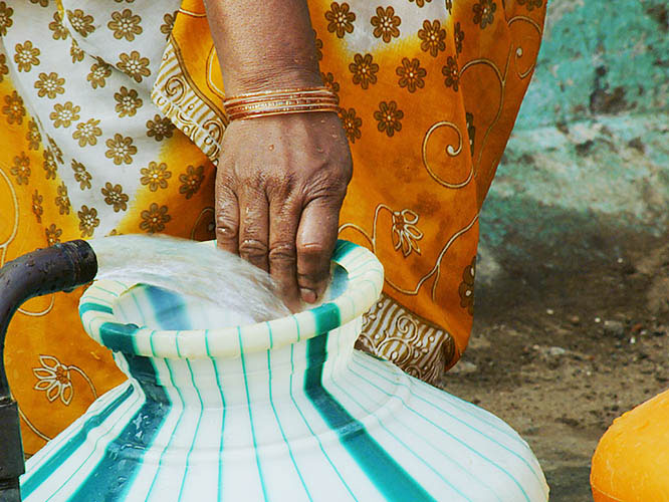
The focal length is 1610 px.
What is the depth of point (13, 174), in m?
1.281
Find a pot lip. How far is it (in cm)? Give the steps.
Location: (242, 333)
Edge pixels: (91, 336), (378, 297)
Size in the image = sqrt((378 - 91)**2 + (336 - 297)**2) = 290 px
Physical size ~ 15.3 cm
Distance = focal length * physical size / size in the image = 1610 * 15.3 / 290 = 84.9 cm
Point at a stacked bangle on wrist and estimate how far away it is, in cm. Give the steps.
Location: (280, 102)
Edge pixels: (224, 107), (337, 97)
Size in the image = sqrt((337 - 224)**2 + (107 - 97)**2) = 113 px
Physical size ~ 6.8 cm
Distance = focal length * physical size / size in the image = 1610 * 6.8 / 113 = 96.9 cm
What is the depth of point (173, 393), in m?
0.872
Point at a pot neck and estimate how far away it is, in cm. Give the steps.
Location: (243, 372)
Edge pixels: (135, 385), (350, 356)
Size in the image = sqrt((350 - 135)**2 + (385 - 356)**2) = 217 px
Physical size ~ 11.7 cm
Distance = focal length * physical size / size in the image = 1610 * 11.7 / 217 = 86.8 cm
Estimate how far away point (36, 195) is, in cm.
127.6
